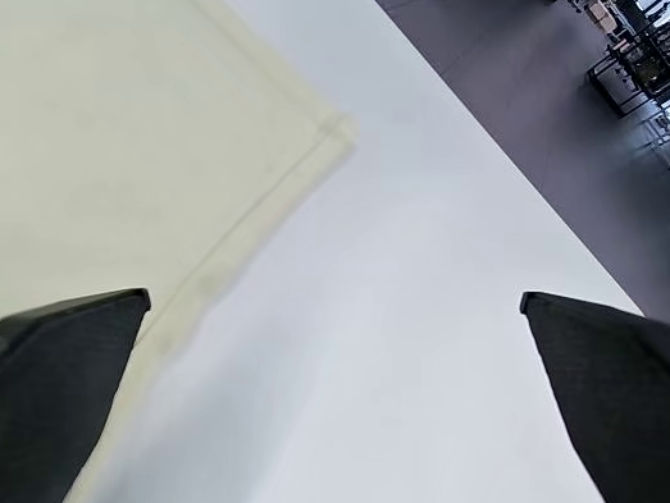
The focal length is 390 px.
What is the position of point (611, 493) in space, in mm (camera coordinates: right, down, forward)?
(49, 43, 65)

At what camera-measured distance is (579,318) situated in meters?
0.08

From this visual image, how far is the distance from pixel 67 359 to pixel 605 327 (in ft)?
0.32

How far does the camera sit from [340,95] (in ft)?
0.82

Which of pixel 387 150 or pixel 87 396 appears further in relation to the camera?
pixel 387 150

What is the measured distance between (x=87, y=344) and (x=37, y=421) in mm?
16

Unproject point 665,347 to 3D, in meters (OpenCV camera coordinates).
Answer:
(0.051, 0.015, 0.059)

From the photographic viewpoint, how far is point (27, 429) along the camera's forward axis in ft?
0.20

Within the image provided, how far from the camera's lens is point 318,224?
0.630 ft

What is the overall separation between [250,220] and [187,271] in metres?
0.04

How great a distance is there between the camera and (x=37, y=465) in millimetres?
62

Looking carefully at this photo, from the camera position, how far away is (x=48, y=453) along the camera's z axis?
65mm

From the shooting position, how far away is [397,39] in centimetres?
33.5

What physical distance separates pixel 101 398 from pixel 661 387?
0.10 m

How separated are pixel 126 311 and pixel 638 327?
0.330 feet

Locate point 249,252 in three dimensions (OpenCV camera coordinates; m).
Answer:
(-0.036, 0.001, 0.163)

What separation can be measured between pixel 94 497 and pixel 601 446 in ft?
0.37

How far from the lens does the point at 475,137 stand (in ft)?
1.09

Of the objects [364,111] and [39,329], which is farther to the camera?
[364,111]

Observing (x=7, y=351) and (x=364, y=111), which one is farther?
(x=364, y=111)

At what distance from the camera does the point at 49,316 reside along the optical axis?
65mm
